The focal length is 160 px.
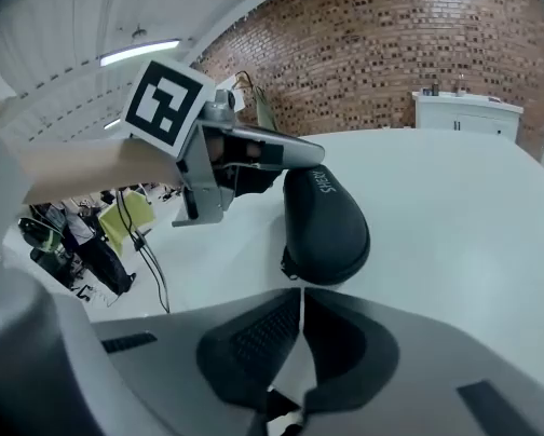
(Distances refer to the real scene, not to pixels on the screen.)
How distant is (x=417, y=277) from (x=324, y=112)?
2200 millimetres

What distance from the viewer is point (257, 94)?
168.3cm

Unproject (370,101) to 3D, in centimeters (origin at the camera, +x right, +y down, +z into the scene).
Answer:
(104.0, -127.3, 132.9)

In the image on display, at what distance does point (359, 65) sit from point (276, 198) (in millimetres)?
1962

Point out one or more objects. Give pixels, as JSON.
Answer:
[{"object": "case", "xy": [325, 218]}]

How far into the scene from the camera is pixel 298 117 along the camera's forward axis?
1980 millimetres

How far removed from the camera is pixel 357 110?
1.482m

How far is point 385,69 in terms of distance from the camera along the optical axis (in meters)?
1.009

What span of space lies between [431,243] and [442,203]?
73 millimetres

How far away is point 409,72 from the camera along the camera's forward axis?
0.884 meters

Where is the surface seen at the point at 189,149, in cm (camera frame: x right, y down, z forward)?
(-6.5, -5.2, 11.7)

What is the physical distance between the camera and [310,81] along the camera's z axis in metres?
1.558

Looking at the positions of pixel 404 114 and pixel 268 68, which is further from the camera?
pixel 268 68

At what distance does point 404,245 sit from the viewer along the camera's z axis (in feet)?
0.414

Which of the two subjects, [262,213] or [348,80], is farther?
[348,80]

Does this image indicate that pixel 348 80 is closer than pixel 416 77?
No

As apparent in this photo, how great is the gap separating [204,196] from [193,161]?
1.40 inches

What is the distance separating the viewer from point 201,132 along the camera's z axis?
113mm
